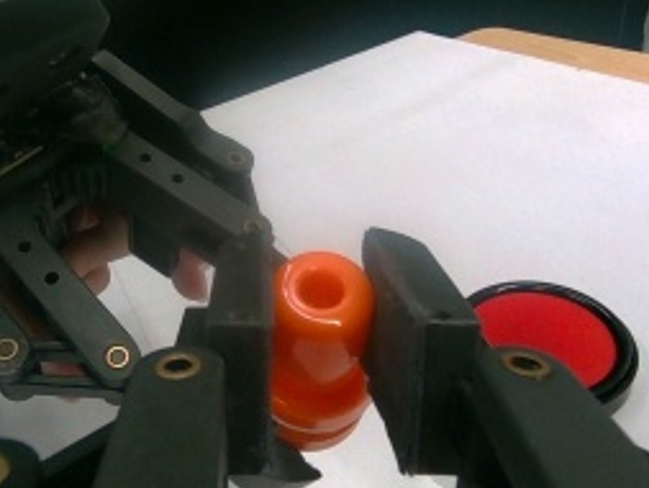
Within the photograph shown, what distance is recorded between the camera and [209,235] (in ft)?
0.455

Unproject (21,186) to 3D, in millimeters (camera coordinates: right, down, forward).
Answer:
(-71, -14, 124)

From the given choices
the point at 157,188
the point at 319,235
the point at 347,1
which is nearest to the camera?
the point at 157,188

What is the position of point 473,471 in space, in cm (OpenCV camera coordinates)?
(1.9, 3.0, 7.5)

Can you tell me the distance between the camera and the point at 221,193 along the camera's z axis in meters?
0.140

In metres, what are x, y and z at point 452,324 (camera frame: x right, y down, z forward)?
(0.016, 0.010, 0.074)

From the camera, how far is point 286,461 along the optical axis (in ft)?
0.315

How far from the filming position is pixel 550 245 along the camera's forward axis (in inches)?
11.53

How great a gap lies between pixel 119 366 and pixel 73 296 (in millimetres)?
18

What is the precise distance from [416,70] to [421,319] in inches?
18.67

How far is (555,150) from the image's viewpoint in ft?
1.210

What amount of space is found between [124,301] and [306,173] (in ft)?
0.510

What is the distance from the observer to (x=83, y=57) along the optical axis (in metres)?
0.123

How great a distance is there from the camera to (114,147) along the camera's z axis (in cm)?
13.5

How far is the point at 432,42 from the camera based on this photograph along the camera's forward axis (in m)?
0.569

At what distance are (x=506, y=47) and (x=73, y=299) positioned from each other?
55.8 centimetres

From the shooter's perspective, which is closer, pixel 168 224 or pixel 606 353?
pixel 168 224

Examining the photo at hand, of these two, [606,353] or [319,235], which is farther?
[319,235]

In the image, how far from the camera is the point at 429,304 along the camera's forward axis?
7.8 cm

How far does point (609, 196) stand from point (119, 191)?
0.273m

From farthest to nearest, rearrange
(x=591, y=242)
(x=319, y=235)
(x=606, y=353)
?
(x=319, y=235) > (x=591, y=242) > (x=606, y=353)

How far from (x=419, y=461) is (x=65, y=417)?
21.2cm

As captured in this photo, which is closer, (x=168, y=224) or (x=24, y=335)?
(x=24, y=335)
